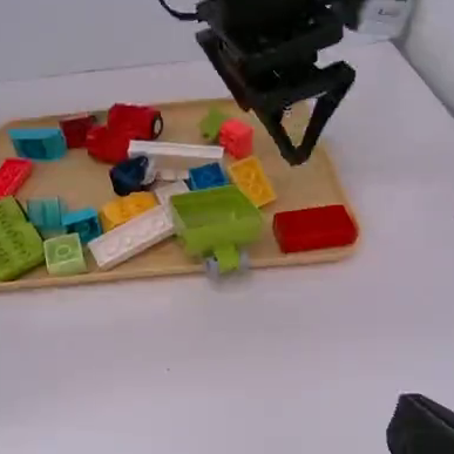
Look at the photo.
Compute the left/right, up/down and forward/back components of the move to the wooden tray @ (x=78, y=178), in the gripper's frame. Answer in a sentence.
It's 10.5 cm left, 7.4 cm down and 42.0 cm forward.

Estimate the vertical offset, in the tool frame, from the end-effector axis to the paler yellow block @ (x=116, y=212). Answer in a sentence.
Shift 8.3 cm down.

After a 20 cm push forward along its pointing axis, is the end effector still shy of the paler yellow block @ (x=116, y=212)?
yes

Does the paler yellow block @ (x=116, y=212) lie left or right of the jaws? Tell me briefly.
From what I can see, left.

